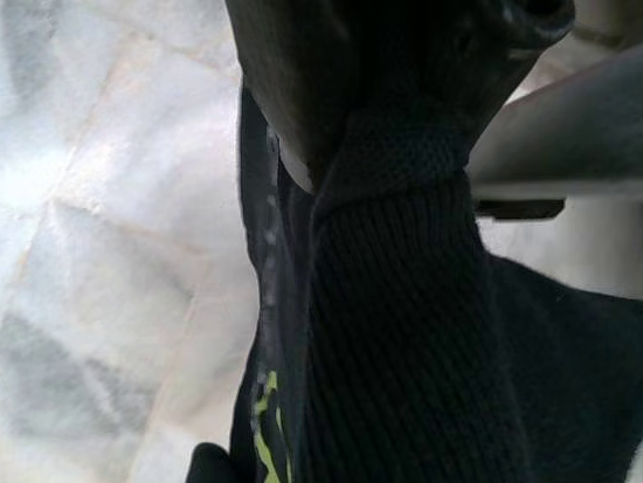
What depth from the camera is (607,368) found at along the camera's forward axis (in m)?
0.102

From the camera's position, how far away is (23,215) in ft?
2.125

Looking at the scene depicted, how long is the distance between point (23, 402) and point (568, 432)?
0.748 metres

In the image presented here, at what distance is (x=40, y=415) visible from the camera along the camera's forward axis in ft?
2.140

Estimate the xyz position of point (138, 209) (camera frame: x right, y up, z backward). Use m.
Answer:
(-0.263, 0.045, -0.671)

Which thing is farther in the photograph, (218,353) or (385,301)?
(218,353)

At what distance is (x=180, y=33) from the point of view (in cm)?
67.4

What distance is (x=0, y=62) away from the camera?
2.108ft

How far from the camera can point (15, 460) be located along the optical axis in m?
0.650

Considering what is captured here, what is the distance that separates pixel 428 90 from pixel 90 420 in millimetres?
738

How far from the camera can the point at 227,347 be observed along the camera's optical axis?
68.6 centimetres

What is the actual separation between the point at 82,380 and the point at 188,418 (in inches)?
6.17

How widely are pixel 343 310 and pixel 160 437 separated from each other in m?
0.712

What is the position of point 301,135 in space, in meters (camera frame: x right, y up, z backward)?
(-0.003, 0.015, -0.067)

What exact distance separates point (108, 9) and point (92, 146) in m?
0.197

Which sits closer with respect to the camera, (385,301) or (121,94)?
(385,301)

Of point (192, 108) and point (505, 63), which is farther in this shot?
point (192, 108)

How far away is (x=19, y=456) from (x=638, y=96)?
0.802 m

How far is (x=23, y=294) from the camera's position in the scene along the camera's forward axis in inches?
25.52

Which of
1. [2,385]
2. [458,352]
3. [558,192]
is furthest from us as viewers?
[2,385]

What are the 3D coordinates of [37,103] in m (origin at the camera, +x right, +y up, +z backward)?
(-0.396, 0.193, -0.649)

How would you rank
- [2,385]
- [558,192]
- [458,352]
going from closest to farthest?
[458,352]
[558,192]
[2,385]

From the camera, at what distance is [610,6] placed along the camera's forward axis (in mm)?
831
